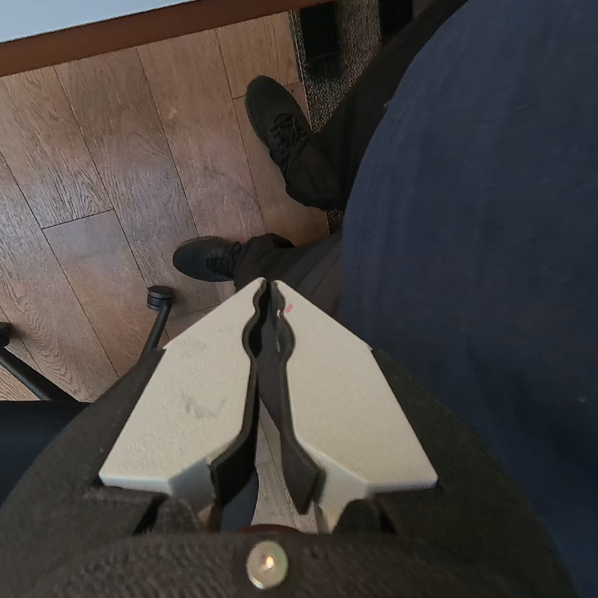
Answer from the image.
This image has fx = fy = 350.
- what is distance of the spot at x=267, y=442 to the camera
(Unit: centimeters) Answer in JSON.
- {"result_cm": 115.7}
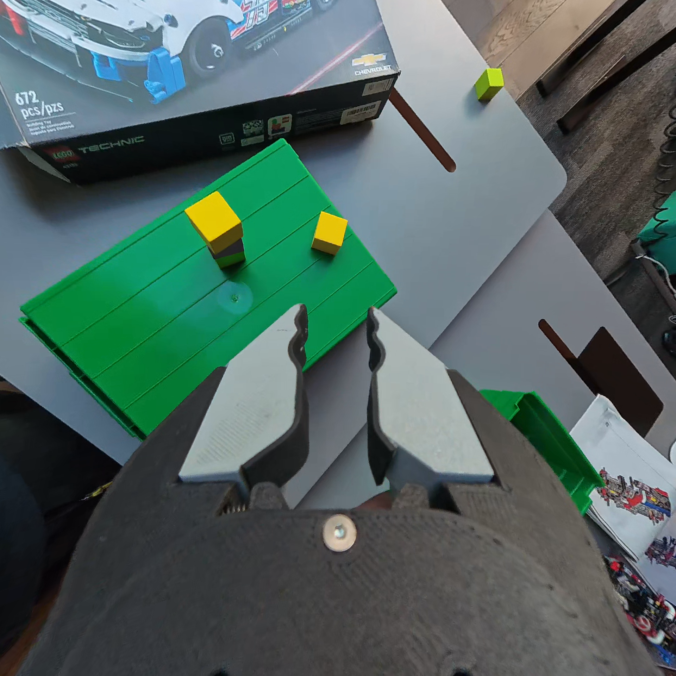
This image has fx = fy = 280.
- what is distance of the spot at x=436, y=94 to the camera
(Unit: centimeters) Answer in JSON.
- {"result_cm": 42.4}
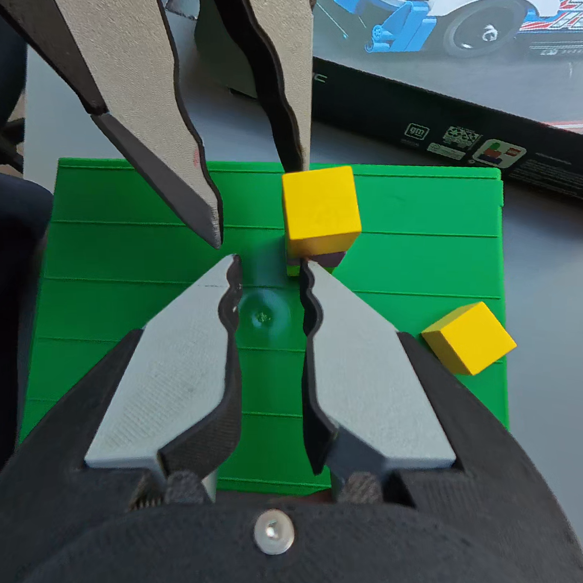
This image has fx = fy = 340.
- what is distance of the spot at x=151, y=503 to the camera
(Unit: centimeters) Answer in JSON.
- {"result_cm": 6.1}
